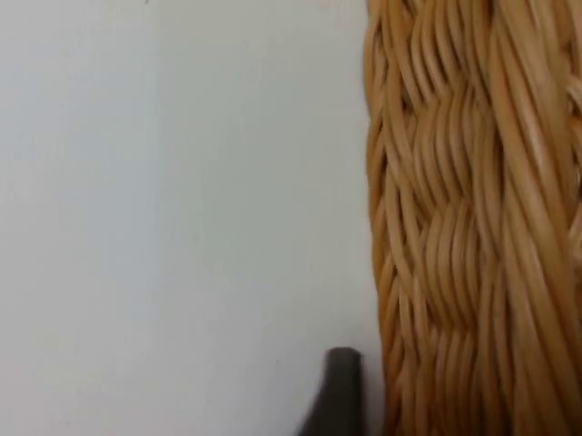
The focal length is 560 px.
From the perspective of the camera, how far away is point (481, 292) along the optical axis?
9.8 centimetres

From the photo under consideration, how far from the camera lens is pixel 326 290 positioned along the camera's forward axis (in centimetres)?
13.2

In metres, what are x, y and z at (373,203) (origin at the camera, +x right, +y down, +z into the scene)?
(0.018, -0.006, 0.129)

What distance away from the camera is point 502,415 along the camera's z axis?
9.2cm

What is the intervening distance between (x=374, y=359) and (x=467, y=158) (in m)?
0.05

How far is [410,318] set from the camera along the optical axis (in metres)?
0.11

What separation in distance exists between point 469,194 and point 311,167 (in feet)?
0.14

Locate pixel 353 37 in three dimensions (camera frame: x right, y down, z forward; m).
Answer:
(0.015, -0.050, 0.146)

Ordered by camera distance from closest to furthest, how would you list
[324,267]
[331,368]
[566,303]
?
[566,303] → [331,368] → [324,267]

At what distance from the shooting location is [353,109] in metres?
0.14

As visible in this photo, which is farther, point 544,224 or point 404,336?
point 404,336

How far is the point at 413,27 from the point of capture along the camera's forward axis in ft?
0.41

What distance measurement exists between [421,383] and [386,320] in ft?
0.05

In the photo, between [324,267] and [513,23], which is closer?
[513,23]

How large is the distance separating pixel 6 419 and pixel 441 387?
0.263 ft

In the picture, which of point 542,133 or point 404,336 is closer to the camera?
point 542,133

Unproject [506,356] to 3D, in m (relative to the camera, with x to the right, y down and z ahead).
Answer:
(0.035, 0.021, 0.092)

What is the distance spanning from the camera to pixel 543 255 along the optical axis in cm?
8.6

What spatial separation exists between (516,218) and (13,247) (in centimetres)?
9.1

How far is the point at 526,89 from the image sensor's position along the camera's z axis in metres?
0.09

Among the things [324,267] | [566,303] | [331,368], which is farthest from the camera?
[324,267]

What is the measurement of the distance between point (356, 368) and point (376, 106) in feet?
0.20

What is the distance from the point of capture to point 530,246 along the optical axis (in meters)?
0.09
